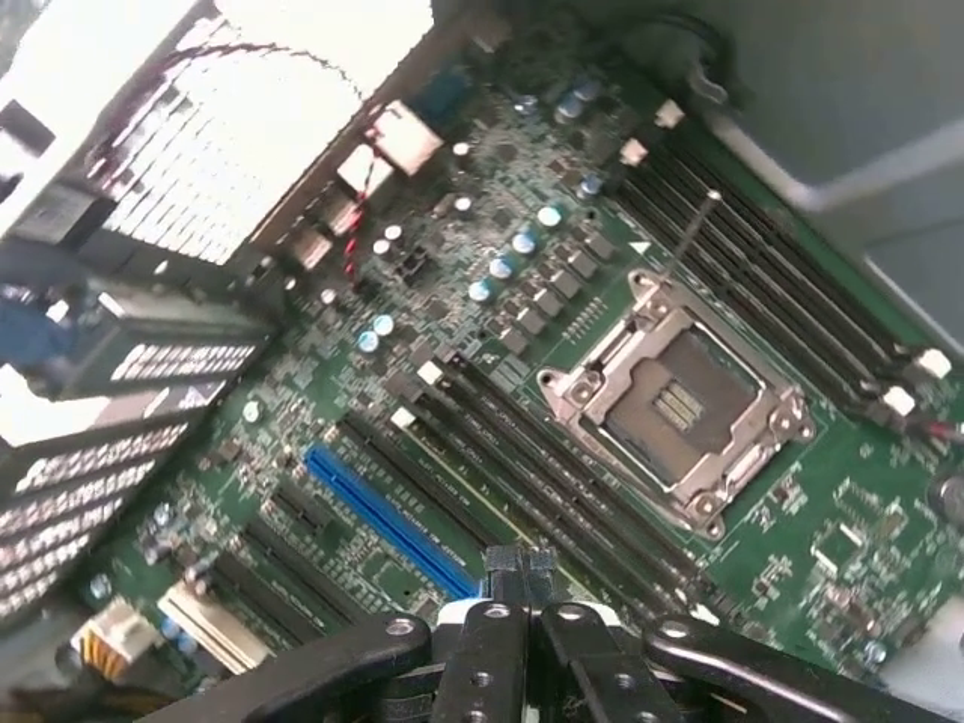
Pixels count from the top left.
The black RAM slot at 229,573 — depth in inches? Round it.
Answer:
approx. 10 inches
